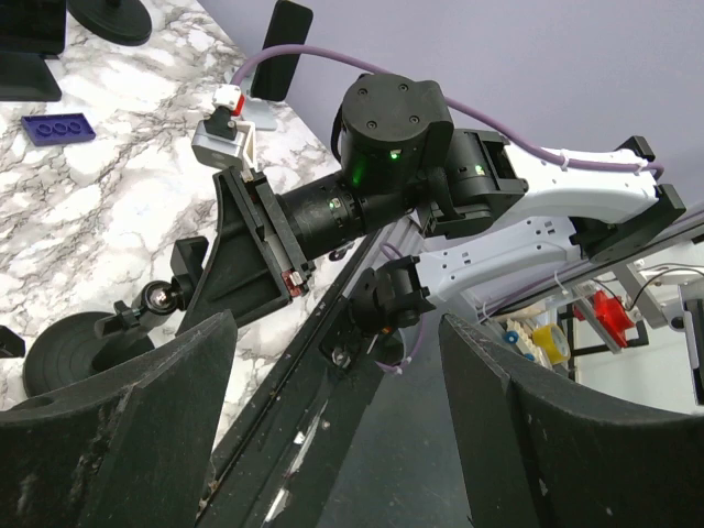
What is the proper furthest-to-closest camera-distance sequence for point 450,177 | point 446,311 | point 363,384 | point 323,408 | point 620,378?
point 620,378 → point 446,311 → point 363,384 → point 323,408 → point 450,177

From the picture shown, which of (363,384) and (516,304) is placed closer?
(363,384)

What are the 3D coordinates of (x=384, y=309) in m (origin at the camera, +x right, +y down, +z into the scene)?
(0.040, 0.055, 0.586)

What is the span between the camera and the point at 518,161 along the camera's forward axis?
0.359 m

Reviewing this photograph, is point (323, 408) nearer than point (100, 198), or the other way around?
point (100, 198)

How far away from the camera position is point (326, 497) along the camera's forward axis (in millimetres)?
518

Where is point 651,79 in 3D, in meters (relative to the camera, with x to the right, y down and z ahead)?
(0.419, -0.267, 0.601)

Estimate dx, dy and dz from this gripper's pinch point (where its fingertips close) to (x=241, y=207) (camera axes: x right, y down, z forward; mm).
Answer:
(-69, -60, 137)

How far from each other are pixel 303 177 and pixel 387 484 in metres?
0.497

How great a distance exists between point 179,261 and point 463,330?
0.270 m

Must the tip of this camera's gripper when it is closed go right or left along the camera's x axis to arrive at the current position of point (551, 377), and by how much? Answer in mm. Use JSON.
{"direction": "right", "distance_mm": 47}

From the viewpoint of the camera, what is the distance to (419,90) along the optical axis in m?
0.271

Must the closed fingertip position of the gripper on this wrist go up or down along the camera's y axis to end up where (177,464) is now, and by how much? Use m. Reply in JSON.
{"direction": "down", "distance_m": 0.028}

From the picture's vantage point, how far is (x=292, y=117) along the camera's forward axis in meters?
0.794

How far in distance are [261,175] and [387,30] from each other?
1.753ft

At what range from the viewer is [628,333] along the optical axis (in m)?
1.578

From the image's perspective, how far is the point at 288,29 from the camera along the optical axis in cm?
63.2

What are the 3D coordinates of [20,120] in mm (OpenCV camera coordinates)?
(-366, -163, 466)

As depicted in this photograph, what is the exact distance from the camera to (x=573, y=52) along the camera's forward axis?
621 millimetres

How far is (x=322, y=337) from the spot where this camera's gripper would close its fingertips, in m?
0.480

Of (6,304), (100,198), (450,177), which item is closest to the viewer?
(450,177)

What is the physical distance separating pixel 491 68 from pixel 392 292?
0.398m

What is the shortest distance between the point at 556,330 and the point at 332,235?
909 mm

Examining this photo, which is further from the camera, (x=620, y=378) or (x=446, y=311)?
(x=620, y=378)

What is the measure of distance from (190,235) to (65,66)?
0.260m

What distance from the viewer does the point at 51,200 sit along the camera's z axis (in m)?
0.454

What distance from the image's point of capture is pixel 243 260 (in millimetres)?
290
